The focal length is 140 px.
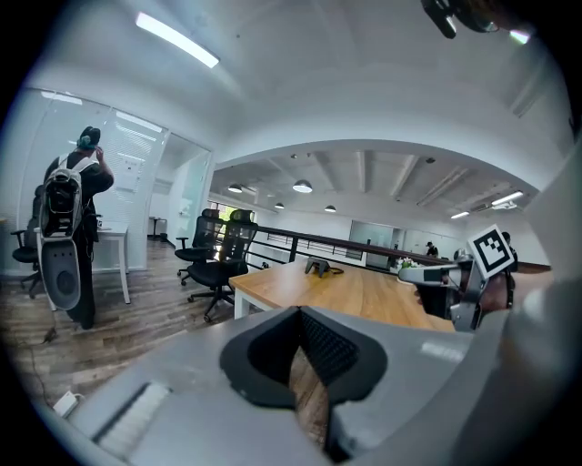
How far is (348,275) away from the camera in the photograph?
35.72 inches

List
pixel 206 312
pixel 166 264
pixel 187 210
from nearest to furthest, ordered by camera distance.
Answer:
1. pixel 206 312
2. pixel 166 264
3. pixel 187 210

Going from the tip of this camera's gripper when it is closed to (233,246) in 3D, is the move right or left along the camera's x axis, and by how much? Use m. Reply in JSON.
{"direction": "left", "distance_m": 0.697}

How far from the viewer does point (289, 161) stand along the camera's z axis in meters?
4.091

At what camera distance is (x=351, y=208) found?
18.314ft

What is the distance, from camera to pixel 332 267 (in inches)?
42.44

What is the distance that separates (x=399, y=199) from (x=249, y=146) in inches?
225.99

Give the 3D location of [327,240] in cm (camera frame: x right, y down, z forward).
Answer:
(35.0, 4.5, 138.2)

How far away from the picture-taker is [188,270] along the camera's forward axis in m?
1.159

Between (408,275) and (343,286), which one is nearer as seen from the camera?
(408,275)

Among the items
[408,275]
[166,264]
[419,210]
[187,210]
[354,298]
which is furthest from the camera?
[419,210]

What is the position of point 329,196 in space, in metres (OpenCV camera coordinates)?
(1.601, -1.787, 5.869)

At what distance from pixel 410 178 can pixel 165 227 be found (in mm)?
7682

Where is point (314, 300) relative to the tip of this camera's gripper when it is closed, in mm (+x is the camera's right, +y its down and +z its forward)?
(72, 196, 392)

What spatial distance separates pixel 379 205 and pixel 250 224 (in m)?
5.556

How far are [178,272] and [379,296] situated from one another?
258.3 centimetres

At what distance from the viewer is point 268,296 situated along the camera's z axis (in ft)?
1.573

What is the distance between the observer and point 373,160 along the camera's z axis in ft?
10.807

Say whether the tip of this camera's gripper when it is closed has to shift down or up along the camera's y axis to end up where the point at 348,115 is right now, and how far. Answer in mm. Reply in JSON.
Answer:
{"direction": "up", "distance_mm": 1505}

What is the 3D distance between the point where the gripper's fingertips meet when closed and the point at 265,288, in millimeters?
480

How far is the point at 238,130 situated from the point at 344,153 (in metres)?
2.716

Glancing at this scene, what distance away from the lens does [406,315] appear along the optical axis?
1.331ft

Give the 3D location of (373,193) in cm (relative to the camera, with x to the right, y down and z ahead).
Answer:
(332.2, -179.5, 514.4)

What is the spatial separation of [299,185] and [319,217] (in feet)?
10.437

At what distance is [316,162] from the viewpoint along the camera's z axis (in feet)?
12.642

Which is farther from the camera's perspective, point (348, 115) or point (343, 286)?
point (348, 115)

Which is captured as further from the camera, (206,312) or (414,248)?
(414,248)
